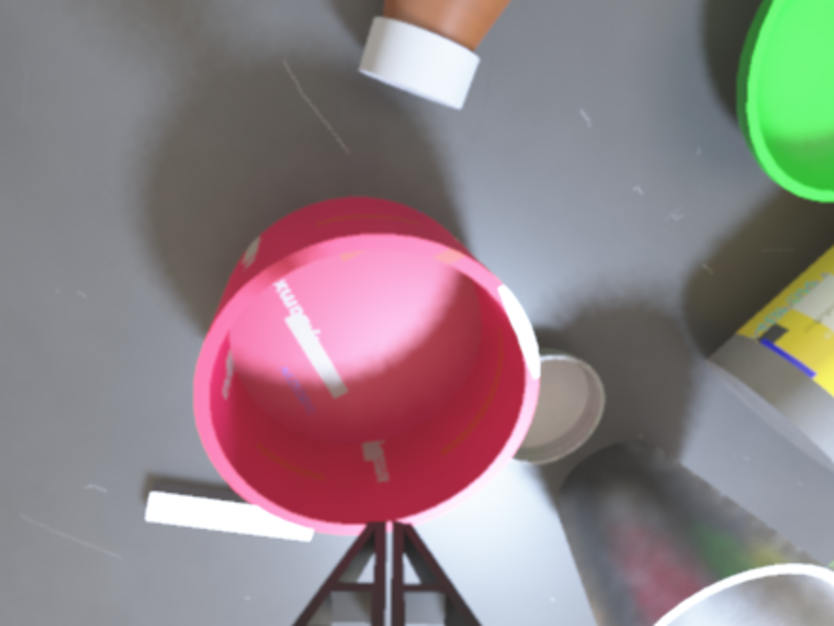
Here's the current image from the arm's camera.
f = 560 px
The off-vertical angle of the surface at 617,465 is 9°.
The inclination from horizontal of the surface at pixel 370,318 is 0°.
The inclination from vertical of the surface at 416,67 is 78°.
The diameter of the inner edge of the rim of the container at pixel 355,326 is 9 centimeters.
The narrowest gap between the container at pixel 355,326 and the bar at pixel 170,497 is 3 centimeters.
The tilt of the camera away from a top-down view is 25°.
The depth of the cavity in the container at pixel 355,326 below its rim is 4 centimeters.
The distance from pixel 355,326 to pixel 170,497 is 10 centimeters.
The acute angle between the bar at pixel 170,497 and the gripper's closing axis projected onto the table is 17°.
